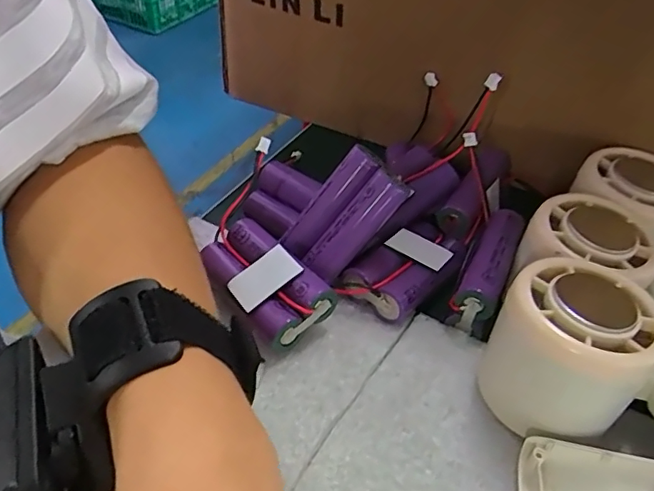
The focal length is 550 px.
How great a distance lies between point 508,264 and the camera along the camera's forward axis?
9.98 inches

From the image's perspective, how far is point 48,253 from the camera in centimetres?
21.1

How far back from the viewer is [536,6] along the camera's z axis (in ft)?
0.864

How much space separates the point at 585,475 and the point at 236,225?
0.596 ft

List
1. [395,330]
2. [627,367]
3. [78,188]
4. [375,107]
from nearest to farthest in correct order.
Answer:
[627,367] → [78,188] → [395,330] → [375,107]

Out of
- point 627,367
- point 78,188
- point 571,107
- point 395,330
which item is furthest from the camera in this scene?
point 571,107

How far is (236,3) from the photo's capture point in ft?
1.186

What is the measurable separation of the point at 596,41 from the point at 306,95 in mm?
181

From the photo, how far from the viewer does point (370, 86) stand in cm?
34.6

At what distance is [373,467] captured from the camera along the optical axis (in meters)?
0.204

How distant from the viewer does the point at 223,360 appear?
176mm

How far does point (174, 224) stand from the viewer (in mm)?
242

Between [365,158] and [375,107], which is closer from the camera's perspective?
[365,158]

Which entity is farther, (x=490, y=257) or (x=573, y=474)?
(x=490, y=257)

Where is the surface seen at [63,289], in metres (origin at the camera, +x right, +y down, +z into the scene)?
(-0.099, 0.016, 0.206)

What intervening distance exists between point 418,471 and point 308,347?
0.223 feet

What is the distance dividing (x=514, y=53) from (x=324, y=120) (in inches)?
5.19

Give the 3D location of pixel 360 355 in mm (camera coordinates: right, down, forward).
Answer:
(15, 48, 240)

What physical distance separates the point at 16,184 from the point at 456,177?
212 millimetres

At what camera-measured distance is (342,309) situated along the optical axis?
0.850 ft

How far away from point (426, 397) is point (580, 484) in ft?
0.206

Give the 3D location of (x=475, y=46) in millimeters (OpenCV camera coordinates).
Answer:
(101, -135, 373)

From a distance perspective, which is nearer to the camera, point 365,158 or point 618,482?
point 618,482
